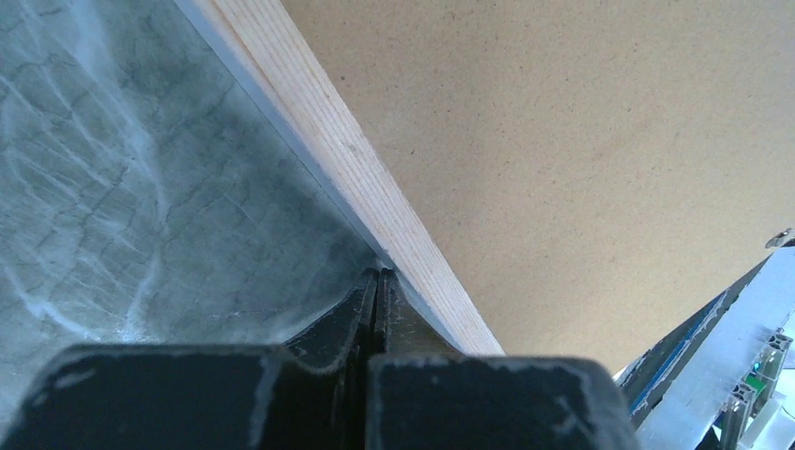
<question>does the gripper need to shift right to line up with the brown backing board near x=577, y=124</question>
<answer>Yep</answer>
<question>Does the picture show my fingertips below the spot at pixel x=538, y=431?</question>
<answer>Nope</answer>
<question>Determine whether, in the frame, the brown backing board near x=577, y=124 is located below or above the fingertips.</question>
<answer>Above</answer>
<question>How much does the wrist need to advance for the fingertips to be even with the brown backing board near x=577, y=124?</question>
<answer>60 mm</answer>
